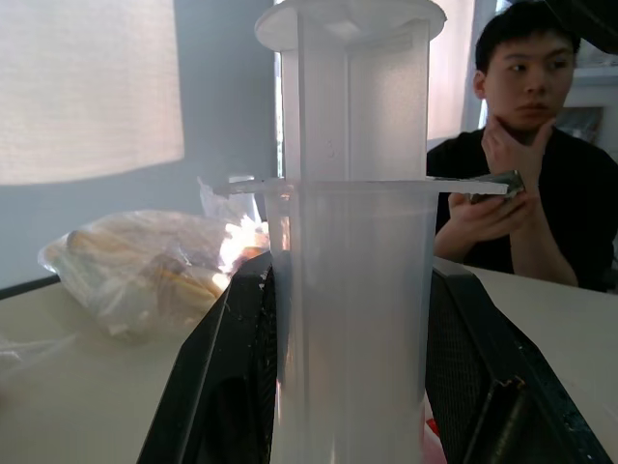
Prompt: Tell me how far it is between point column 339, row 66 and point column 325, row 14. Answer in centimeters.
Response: 1.0 cm

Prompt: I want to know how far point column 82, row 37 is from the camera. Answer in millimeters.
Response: 729 mm

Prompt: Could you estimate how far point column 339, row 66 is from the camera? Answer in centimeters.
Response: 8.0 cm

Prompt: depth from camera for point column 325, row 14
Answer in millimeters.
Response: 77 mm

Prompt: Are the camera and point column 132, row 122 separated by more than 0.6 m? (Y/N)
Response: Y

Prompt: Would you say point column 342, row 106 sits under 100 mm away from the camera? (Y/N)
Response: Y

